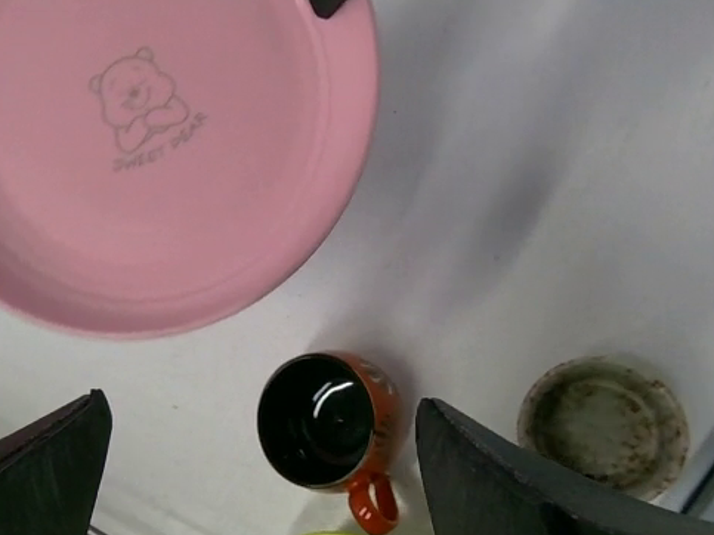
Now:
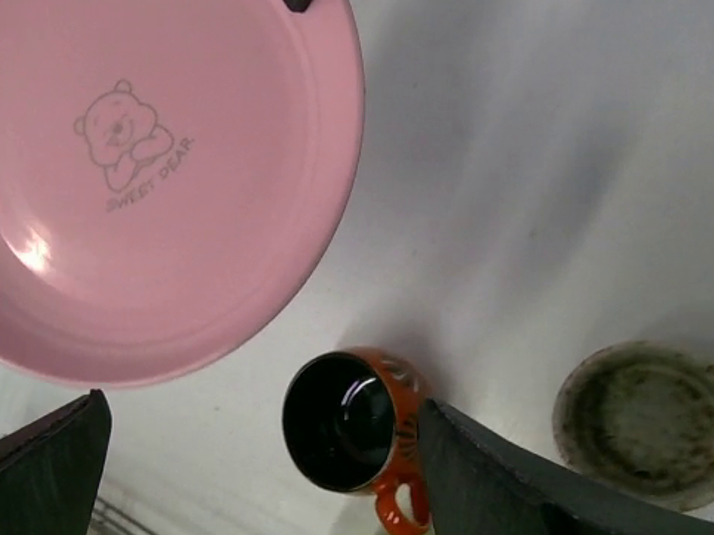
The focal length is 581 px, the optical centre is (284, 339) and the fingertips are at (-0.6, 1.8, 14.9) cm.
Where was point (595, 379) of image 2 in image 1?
[552, 390]
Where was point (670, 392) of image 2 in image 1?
[614, 405]
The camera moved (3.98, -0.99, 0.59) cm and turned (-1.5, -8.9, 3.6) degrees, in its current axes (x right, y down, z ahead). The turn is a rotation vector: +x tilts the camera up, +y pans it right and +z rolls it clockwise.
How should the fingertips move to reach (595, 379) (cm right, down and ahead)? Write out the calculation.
In image 1: (552, 390)
Lens distortion: small
Without the rotation = (552, 390) rotated by (1.5, 8.9, -3.6) degrees = (673, 357)
Disparity in x = 673 - 595 = 78 px
Pixels from centre = 673 - 284 = 389 px
Depth = (focal length × move right - pixels from centre × move ahead) / disparity = (581 × 3.98 - 389 × 0.59) / 78 = (2312.38 - 229.51) / 78 = 2082.87 / 78 = 26.7 cm
Right of the camera = (x - centre x) × depth / focal length = (595 - 284) × 26.7 / 581 = 14.3 cm
Down from the camera = (y - centre y) × depth / focal length = (379 - 339) × 26.7 / 581 = 1.8 cm
Offset = (right, down, depth) - fingertips = (14.3, 1.8, 26.7) - (-0.6, 1.8, 14.9) = (14.9, 0.0, 11.8) cm
Between the fingers? no
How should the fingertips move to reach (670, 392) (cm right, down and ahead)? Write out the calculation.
In image 1: (614, 405)
Lens distortion: small
Without the rotation = (614, 405) rotated by (1.5, 8.9, -3.6) degrees = (749, 370)
Disparity in x = 749 - 670 = 79 px
Pixels from centre = 749 - 284 = 465 px
Depth = (focal length × move right - pixels from centre × move ahead) / disparity = (581 × 3.98 - 465 × 0.59) / 79 = (2312.38 - 274.35) / 79 = 2038.03 / 79 = 25.8 cm
Right of the camera ≈ 17.4 cm
Down from the camera ≈ 2.4 cm
Offset = (right, down, depth) - fingertips = (17.4, 2.4, 25.8) - (-0.6, 1.8, 14.9) = (18.0, 0.6, 10.9) cm
Between the fingers? no
